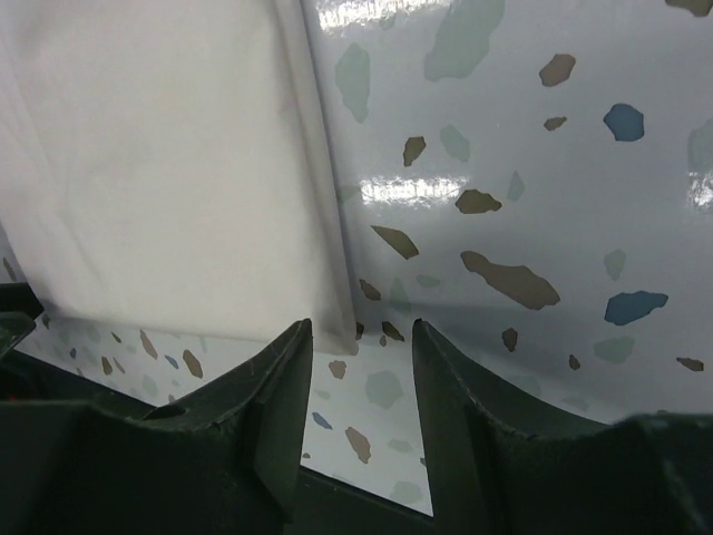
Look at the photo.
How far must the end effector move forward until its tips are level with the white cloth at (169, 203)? 0.058m forward.
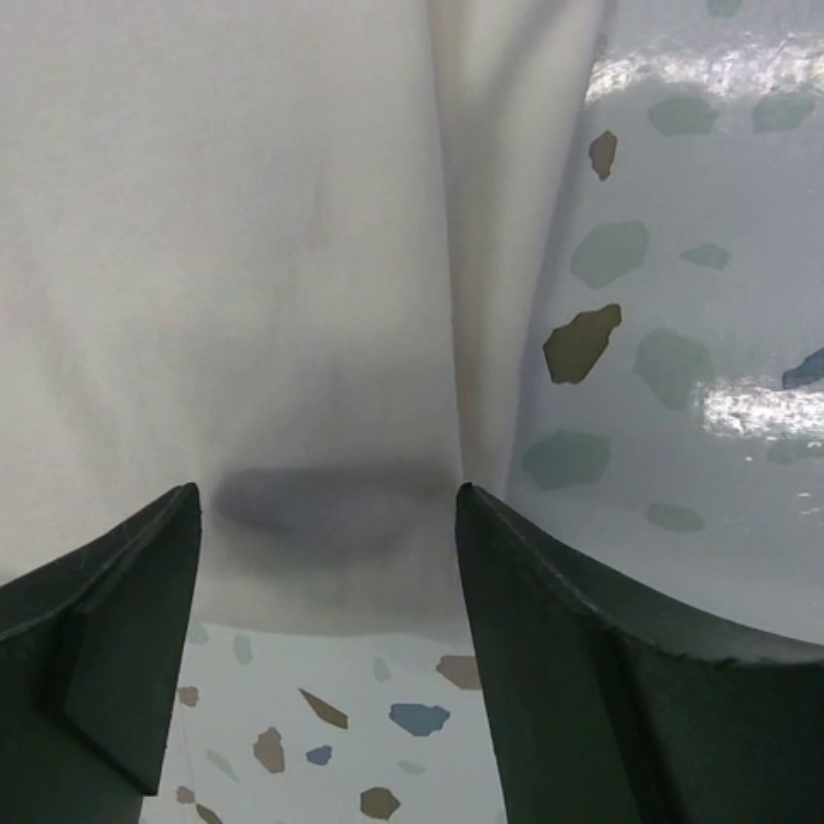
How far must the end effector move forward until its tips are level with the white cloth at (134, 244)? 0.045m forward.
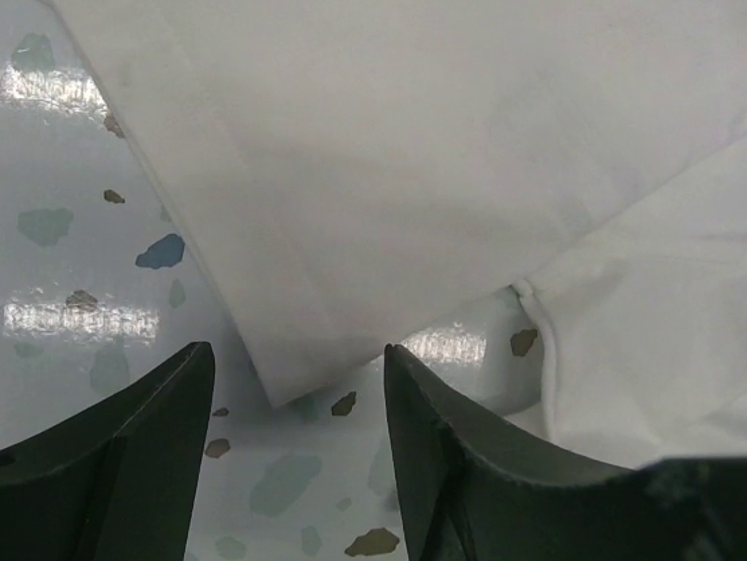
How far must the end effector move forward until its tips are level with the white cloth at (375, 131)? 0.058m forward.
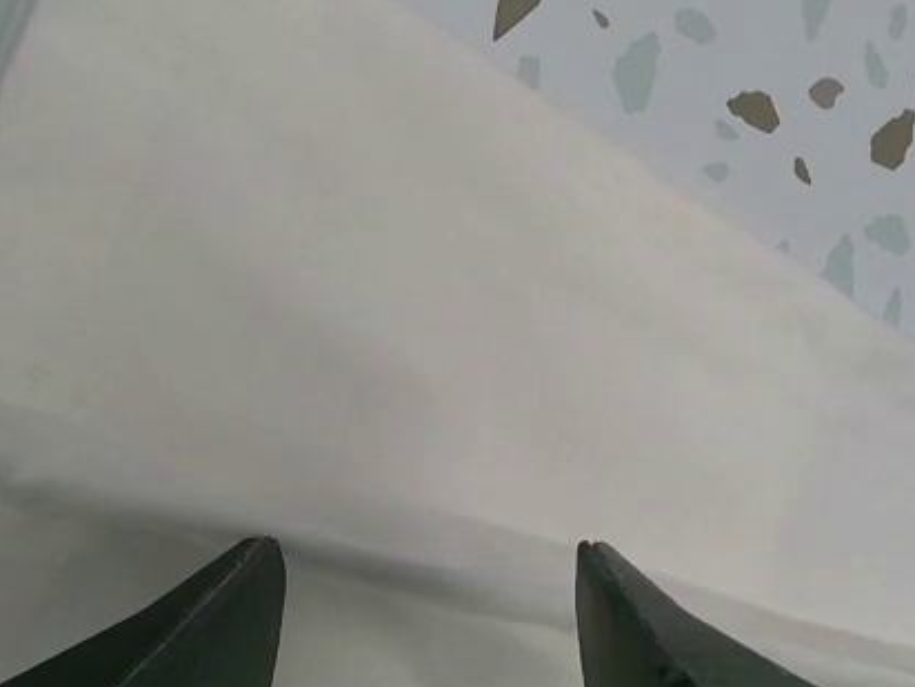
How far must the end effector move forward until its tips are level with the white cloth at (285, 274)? 0.064m forward.
